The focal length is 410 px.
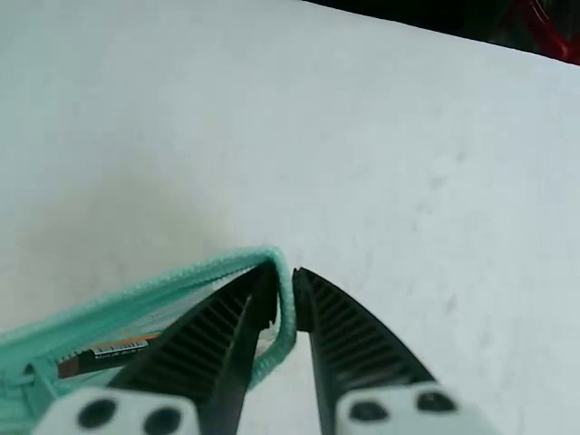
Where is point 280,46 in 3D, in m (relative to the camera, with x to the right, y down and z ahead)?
(-0.003, -0.129, 0.324)

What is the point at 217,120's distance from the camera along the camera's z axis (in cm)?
31.9

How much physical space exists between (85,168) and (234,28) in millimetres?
158

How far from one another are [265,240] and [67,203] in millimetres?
151

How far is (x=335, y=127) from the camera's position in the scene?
31.2 cm

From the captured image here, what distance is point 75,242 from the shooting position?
303 mm

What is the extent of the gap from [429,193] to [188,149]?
0.598 ft

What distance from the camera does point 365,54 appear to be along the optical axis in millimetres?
320

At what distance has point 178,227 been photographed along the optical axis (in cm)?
30.4

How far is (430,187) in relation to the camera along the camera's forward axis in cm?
30.0

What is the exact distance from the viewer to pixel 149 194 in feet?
1.010

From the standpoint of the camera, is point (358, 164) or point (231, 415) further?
point (358, 164)

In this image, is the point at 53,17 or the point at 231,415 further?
the point at 53,17

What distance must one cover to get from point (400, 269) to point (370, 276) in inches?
0.85

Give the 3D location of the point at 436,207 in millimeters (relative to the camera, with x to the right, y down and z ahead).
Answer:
(110, -3, 298)

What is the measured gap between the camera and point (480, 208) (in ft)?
0.974
